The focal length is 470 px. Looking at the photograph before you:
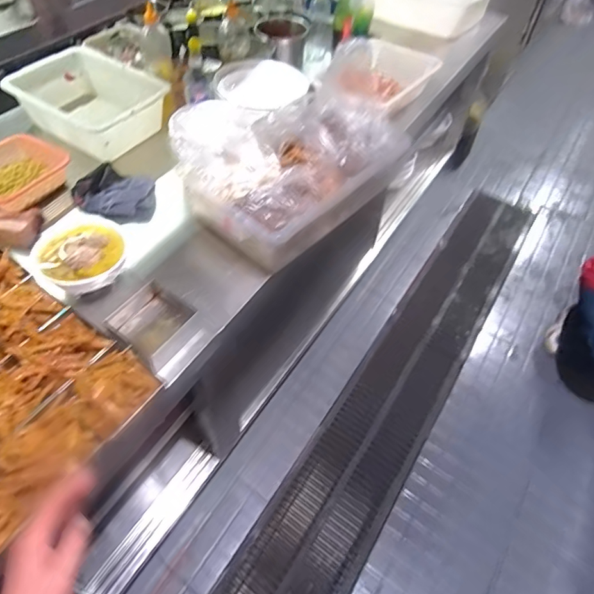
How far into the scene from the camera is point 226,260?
101.2cm

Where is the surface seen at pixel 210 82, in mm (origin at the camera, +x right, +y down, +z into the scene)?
(-230, -568, 1175)

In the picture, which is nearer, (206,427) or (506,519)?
(206,427)

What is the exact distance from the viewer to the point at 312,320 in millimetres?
1602

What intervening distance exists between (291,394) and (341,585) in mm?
555

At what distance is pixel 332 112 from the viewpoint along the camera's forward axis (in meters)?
1.049

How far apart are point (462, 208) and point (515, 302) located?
587 mm

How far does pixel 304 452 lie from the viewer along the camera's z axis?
5.288ft

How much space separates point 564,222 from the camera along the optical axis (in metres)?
2.474

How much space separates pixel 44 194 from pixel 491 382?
65.37 inches

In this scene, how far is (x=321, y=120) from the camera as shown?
3.455 feet

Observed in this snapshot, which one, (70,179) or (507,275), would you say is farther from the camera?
(507,275)

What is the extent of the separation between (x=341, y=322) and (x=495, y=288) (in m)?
0.816

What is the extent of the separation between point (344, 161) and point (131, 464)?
0.822 metres

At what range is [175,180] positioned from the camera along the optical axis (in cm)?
119.1

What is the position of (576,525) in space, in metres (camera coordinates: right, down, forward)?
(0.821, 0.667, 1.549)

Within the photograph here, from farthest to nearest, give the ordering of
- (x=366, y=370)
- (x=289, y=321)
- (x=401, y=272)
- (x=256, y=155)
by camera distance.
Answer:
(x=401, y=272)
(x=366, y=370)
(x=289, y=321)
(x=256, y=155)

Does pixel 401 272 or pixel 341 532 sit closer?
pixel 341 532

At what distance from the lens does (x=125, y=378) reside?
756 millimetres

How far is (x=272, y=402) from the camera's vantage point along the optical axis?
165.5 centimetres

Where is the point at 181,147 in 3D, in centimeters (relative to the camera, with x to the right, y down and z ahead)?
(-25.1, -32.5, 96.7)

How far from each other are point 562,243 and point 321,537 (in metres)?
1.746

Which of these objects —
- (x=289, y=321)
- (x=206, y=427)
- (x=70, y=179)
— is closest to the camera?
(x=70, y=179)
